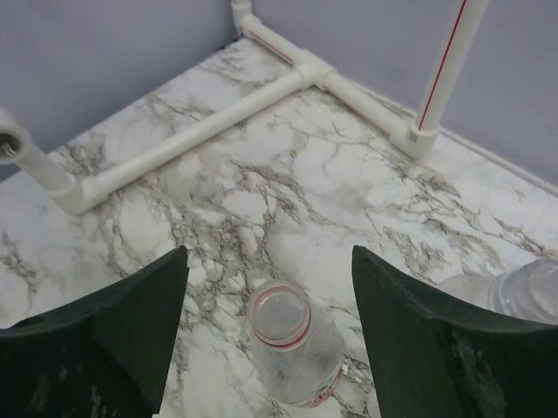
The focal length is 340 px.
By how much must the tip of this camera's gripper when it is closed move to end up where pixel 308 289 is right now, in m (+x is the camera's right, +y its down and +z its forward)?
(0.032, 0.059, 0.194)

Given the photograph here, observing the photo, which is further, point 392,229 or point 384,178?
point 384,178

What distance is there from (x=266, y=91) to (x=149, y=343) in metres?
0.419

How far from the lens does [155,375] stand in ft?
0.370

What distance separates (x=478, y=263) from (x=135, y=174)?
1.313 ft

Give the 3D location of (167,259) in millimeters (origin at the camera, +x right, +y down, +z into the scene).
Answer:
(-43, 18, 129)

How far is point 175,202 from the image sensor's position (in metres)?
0.410

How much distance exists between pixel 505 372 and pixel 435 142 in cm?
43.6

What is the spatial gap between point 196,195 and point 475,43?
351mm

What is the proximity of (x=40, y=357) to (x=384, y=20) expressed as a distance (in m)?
0.467

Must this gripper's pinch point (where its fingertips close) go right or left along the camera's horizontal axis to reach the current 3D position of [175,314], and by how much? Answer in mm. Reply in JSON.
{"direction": "left", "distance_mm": 36}

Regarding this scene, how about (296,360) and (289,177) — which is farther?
(289,177)

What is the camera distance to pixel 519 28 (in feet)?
1.052

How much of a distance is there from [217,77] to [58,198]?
0.293 metres

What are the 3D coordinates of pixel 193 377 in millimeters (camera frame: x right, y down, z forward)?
(-79, 150, 306)

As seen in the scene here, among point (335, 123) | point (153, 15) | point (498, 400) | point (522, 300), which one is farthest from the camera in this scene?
point (153, 15)

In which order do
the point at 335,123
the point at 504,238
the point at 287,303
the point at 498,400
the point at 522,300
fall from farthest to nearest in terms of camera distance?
the point at 335,123
the point at 504,238
the point at 287,303
the point at 522,300
the point at 498,400

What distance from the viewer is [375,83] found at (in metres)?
0.485

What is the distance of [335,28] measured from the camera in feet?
1.551

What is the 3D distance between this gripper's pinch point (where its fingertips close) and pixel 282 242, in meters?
0.225

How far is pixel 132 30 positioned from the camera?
0.488 meters

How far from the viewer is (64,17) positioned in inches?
16.54

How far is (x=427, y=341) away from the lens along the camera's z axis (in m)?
0.069

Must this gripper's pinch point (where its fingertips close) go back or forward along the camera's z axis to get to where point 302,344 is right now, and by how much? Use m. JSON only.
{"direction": "forward", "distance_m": 0.025}

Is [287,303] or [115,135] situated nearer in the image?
[287,303]

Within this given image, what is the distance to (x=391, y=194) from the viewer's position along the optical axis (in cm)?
39.8

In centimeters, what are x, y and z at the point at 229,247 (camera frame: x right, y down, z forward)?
(-5.7, 4.0, 37.4)
